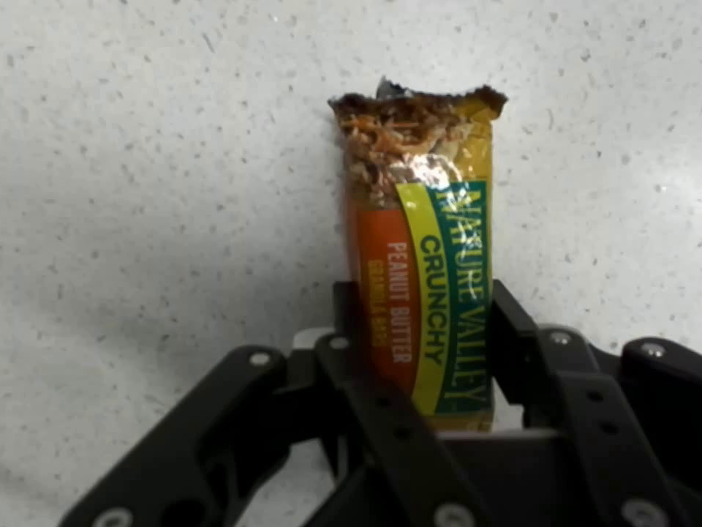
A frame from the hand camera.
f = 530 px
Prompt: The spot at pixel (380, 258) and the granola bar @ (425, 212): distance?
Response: ~0.7 inches

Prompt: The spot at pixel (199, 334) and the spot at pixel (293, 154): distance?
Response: ~2.8 inches

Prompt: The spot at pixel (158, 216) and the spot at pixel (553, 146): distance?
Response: ~5.2 inches

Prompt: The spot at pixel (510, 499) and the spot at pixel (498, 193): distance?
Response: ~4.4 inches

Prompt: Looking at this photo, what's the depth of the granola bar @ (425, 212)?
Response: ~5.6 inches

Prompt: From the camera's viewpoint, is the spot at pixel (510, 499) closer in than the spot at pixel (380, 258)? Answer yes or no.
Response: yes

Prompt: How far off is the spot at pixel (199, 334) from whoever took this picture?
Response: ~7.2 inches

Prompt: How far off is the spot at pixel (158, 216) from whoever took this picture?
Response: ~7.0 inches

